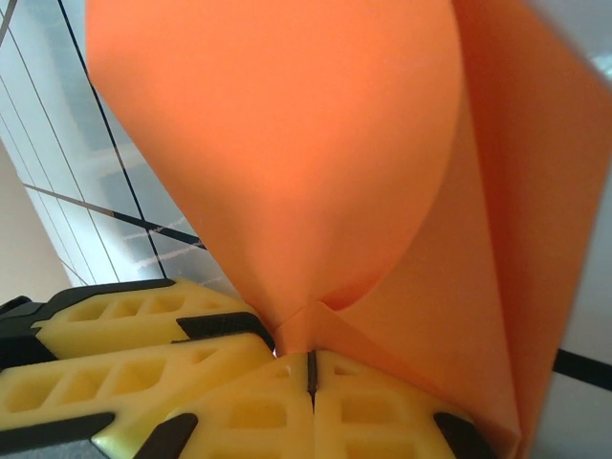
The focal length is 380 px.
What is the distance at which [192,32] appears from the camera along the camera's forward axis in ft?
0.250

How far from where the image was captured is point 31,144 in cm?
29.2

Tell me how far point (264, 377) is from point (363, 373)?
2.0cm

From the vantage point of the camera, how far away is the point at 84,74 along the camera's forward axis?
0.138 m

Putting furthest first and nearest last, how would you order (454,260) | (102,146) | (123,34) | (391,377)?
1. (102,146)
2. (123,34)
3. (391,377)
4. (454,260)

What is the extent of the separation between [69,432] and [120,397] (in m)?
0.010

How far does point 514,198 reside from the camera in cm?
4.5

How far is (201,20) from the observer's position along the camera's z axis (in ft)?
0.239

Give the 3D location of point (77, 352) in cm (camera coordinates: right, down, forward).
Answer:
(-6.2, 3.2, 10.2)

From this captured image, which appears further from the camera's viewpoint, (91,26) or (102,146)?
(102,146)

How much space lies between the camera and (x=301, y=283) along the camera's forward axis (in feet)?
0.275

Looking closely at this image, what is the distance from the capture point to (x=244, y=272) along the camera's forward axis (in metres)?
0.102

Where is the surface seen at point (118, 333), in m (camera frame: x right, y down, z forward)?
(-0.051, 0.027, 0.102)

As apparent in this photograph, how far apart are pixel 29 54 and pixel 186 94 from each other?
0.509 ft

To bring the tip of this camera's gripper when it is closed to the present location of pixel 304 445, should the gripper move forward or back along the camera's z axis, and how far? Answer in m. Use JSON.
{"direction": "back", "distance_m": 0.038}

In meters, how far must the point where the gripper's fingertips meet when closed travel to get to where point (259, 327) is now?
0.020

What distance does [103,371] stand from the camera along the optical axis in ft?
0.285

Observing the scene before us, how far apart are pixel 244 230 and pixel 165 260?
0.251ft

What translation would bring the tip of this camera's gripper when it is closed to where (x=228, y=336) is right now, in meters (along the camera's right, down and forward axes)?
(-0.022, -0.009, 0.002)

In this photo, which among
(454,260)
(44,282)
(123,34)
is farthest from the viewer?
(44,282)

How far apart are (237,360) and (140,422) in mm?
24

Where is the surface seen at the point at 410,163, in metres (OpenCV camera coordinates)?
(0.015, -0.010, 0.053)

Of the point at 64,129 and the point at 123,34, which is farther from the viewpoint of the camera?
the point at 64,129

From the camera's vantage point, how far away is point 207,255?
0.122 m

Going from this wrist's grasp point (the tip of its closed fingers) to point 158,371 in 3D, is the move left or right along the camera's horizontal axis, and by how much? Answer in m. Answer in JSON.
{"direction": "left", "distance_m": 0.036}

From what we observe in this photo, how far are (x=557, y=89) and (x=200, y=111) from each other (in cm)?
7.0

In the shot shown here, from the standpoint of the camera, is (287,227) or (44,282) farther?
(44,282)
